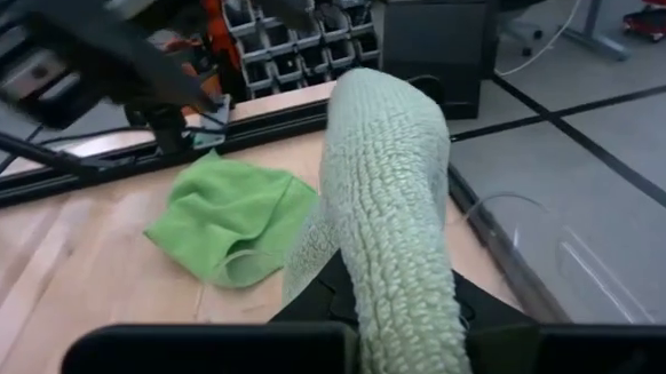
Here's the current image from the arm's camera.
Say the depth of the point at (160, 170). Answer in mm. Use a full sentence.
From where the picture was taken, the point at (160, 170) is about 599 mm away.
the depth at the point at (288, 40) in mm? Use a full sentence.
Along the camera's viewing axis, the point at (288, 40) is 2126 mm out.
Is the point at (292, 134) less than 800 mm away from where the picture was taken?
yes
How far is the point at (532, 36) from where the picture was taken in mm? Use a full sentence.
Relative to the camera, the point at (532, 36) sits at a depth of 2767 mm.
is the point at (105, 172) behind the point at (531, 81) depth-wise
no
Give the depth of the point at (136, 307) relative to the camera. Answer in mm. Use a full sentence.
The range from the camera to the point at (136, 307) is 391 mm.
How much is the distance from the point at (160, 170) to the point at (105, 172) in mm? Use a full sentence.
The estimated distance from the point at (105, 172) to the point at (160, 170) is 85 mm.
